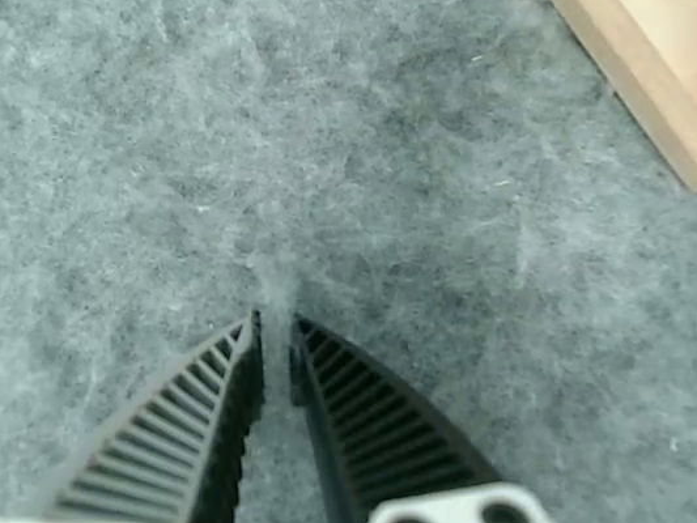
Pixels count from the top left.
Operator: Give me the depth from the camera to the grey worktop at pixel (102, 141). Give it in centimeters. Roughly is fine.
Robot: 16
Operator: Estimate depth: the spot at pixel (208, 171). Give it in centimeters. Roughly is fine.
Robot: 16
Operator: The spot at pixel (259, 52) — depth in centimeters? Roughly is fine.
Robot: 17
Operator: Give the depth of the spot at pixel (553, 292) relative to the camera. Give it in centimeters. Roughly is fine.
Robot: 16
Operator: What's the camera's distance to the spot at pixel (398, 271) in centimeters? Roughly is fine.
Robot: 16
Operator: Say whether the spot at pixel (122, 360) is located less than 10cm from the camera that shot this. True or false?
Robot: False.
